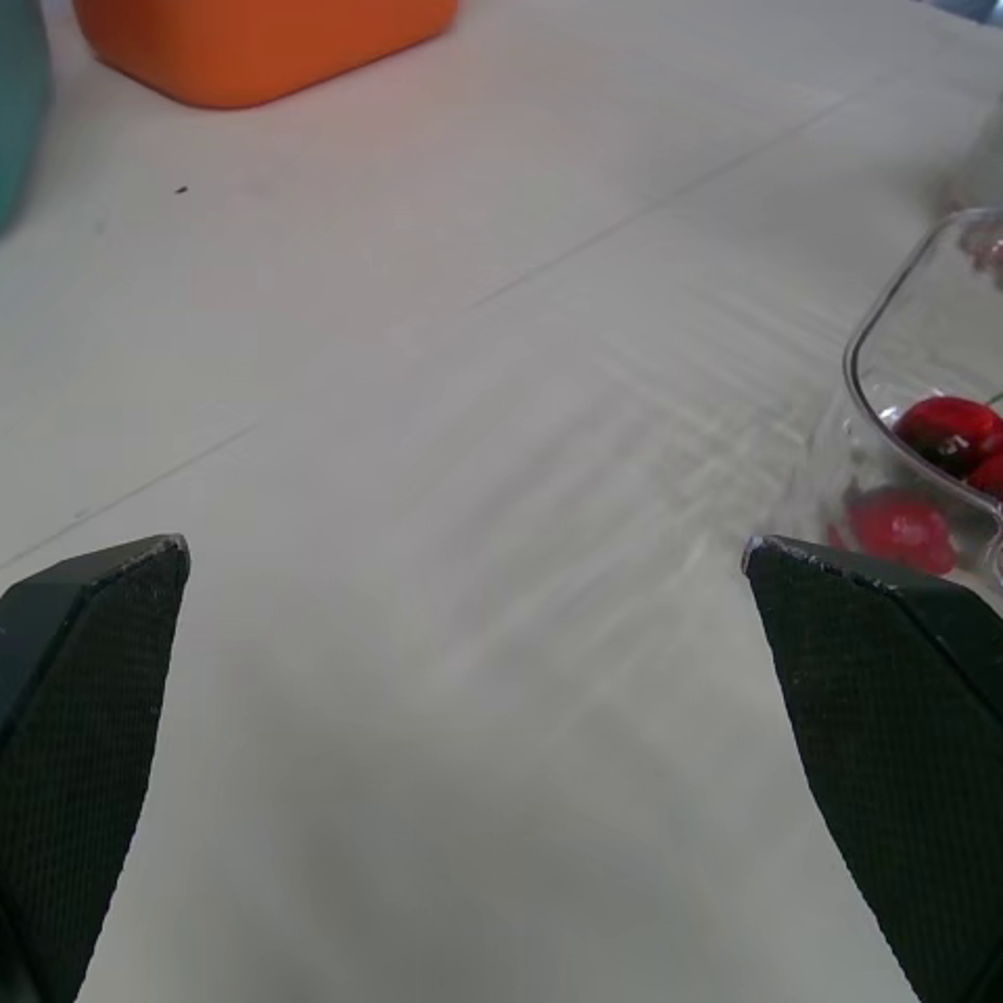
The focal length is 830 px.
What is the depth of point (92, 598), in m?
0.07
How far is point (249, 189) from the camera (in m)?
0.39
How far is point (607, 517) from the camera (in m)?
0.27
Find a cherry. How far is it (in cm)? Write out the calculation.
Position in the image: (955, 433)
Endpoints: (919, 401), (988, 459)
Span in pixels = √((988 - 919)² + (459 - 401)²) = 90 px
True span ≈ 2.8 cm
Distance = focal length × true span / span in pixels = 830 × 2.8 / 90 = 25.8 cm
